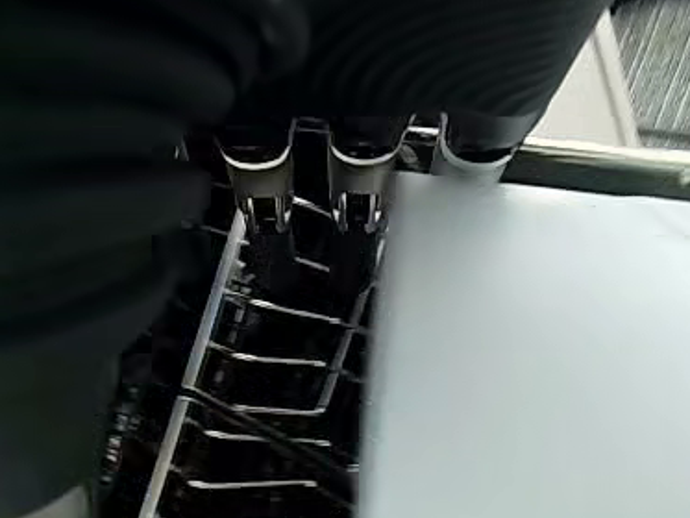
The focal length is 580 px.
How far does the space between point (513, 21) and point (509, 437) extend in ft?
0.176

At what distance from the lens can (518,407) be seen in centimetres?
8.4

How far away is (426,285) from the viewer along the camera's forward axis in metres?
0.093

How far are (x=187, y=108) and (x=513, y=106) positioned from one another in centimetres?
5.1

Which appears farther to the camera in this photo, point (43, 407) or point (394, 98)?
point (394, 98)

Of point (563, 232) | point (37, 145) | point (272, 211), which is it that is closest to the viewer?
point (37, 145)

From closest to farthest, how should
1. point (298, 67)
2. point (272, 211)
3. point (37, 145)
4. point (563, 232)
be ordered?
1. point (37, 145)
2. point (298, 67)
3. point (563, 232)
4. point (272, 211)

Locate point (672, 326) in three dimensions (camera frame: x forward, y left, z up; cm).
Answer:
(8.9, -4.8, -1.0)

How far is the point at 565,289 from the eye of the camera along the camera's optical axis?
9.1cm

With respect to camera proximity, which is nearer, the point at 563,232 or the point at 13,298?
the point at 13,298

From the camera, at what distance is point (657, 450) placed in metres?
0.081

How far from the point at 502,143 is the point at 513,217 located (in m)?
0.016

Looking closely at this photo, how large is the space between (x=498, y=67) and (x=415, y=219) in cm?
2.6

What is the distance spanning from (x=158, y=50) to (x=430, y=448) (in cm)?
6.2

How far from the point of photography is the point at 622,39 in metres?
0.682

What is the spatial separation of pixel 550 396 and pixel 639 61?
2.228 ft

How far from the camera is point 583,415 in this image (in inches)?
3.27

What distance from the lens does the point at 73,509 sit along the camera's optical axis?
0.063m

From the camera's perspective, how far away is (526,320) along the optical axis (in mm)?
89

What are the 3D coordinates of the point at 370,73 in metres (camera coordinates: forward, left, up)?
(0.078, -0.003, 0.023)

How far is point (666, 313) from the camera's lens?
0.089 metres

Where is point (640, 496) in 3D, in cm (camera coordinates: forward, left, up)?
(7.9, -4.1, -3.3)
